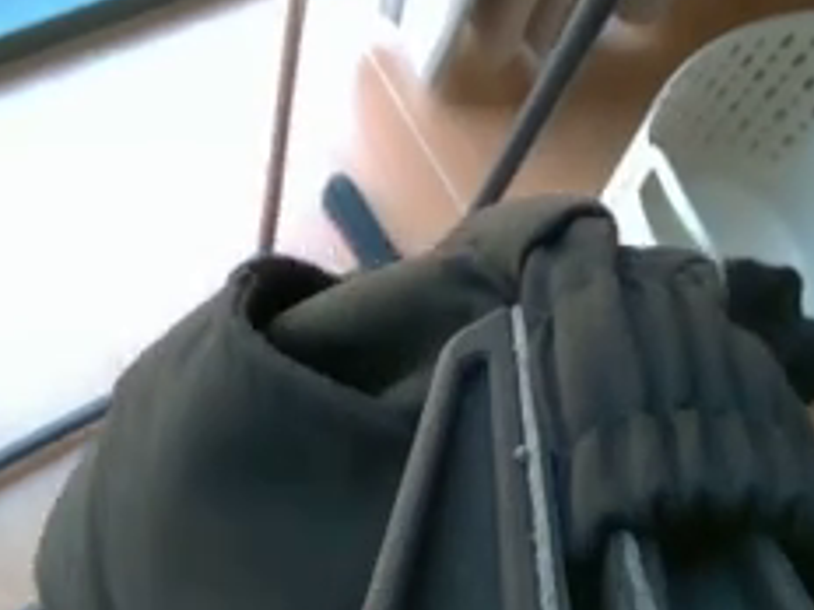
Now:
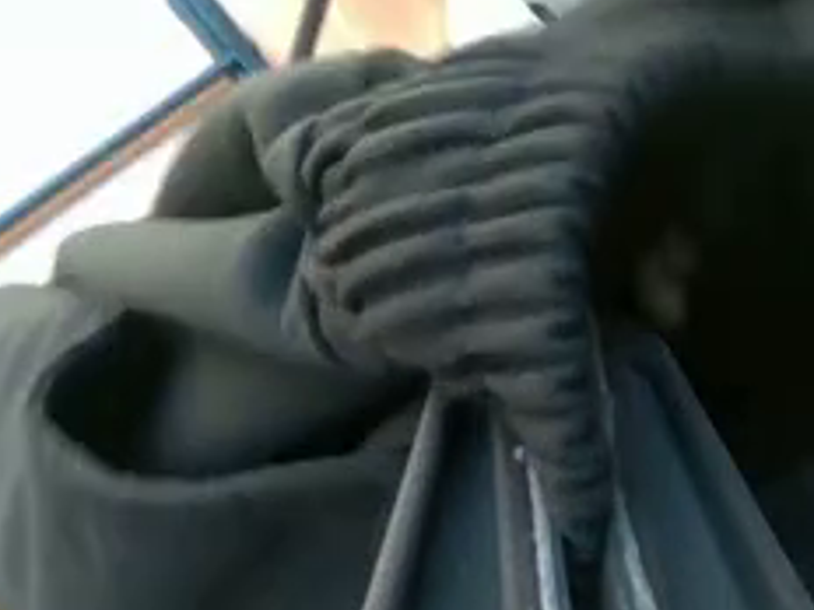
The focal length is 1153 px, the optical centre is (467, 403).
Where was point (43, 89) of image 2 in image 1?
[198, 271]
